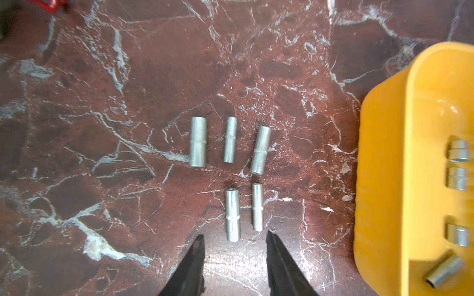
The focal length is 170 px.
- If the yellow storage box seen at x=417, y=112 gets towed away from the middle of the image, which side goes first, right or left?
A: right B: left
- A: right
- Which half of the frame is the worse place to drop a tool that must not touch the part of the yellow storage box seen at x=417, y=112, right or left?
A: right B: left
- A: right
